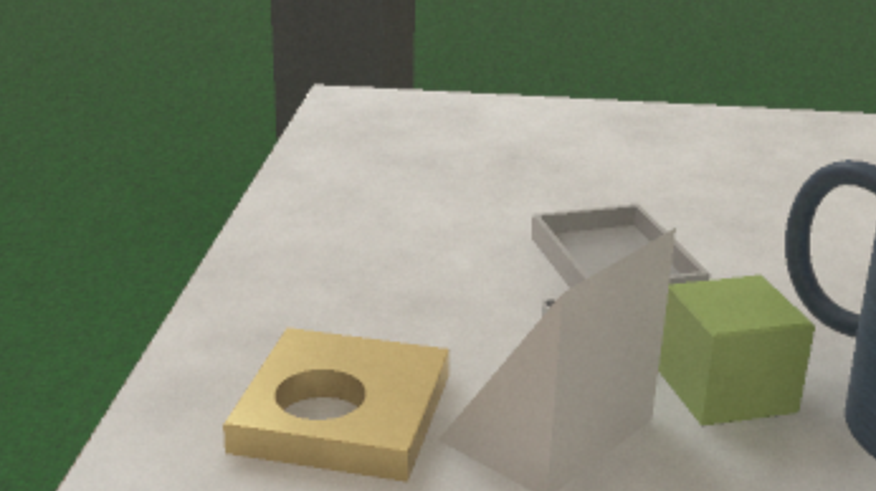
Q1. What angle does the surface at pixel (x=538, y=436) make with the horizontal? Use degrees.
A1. 89 deg

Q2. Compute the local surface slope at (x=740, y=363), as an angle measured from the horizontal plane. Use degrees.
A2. 90 deg

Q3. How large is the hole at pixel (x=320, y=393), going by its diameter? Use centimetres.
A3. 3.5 centimetres

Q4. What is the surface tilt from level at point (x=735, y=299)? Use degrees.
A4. 0 deg

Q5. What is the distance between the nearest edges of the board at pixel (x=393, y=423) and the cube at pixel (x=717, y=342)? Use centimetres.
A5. 8.7 centimetres

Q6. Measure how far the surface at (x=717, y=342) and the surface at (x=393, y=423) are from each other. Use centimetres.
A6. 12.4 centimetres

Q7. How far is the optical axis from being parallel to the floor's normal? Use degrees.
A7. 64 deg

